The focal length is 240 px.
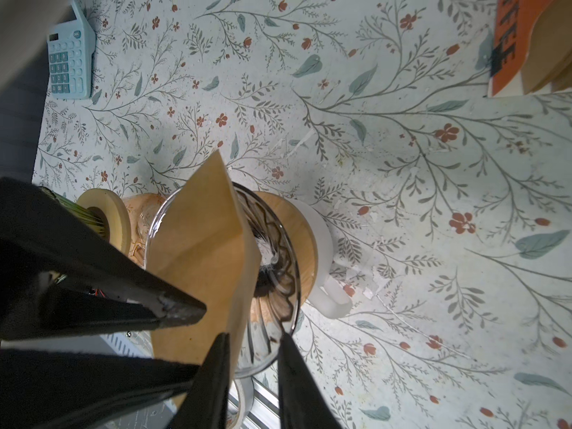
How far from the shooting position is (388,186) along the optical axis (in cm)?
25.1

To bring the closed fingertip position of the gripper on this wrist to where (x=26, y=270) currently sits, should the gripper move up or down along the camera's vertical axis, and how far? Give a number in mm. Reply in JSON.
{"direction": "up", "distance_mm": 32}

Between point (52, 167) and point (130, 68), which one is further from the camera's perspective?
point (52, 167)

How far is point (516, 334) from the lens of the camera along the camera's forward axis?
0.23 meters

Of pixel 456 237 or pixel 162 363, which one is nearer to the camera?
pixel 162 363

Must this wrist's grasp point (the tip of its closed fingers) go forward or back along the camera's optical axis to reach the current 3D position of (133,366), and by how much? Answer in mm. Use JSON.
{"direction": "back", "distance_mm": 27}

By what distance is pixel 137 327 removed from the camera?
0.10 metres

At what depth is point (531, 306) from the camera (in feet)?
0.73

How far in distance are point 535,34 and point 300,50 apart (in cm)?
18.6

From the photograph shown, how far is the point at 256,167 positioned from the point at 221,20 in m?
0.19

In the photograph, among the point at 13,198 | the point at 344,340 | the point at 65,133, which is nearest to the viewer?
the point at 13,198

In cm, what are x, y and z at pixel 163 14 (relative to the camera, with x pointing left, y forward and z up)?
(18.6, 33.5, 28.4)

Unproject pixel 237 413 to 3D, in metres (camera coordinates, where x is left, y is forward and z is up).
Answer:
(0.059, 0.284, -0.221)

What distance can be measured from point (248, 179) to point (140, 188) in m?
0.20

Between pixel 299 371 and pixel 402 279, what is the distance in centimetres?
20.6

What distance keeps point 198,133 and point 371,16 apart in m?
0.23

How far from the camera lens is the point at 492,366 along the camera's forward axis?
0.761 feet

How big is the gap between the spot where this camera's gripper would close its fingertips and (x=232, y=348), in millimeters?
8

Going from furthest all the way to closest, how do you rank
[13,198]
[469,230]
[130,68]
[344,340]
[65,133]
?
[65,133] → [130,68] → [344,340] → [469,230] → [13,198]

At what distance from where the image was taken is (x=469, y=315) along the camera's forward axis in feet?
0.77

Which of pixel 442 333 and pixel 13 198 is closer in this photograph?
pixel 13 198

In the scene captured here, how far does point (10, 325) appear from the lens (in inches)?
3.11

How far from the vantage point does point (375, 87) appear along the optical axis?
25.2 centimetres

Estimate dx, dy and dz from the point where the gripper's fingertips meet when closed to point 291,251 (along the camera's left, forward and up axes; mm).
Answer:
(-16, 31, 31)

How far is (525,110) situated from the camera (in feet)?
0.72

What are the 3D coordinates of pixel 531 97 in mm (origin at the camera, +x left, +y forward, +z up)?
(-192, 218, 88)

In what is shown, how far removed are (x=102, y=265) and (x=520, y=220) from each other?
0.954 feet
